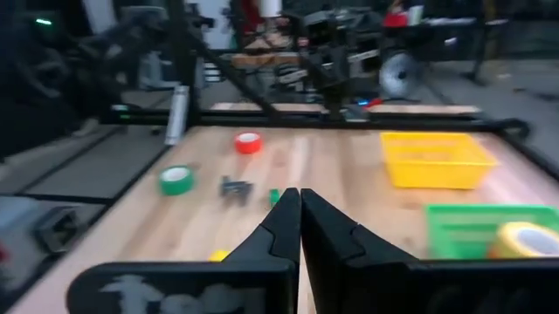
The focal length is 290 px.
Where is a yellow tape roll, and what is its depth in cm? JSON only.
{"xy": [527, 240], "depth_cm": 30.8}
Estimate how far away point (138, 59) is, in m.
0.791
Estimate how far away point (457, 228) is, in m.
0.353
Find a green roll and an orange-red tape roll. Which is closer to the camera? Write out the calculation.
Green roll: at (177, 175), depth ≈ 48.7 cm
Orange-red tape roll: at (247, 139), depth ≈ 60.8 cm
Comparison: 48.7 < 60.8
Closer to the camera: green roll
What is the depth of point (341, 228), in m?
0.075
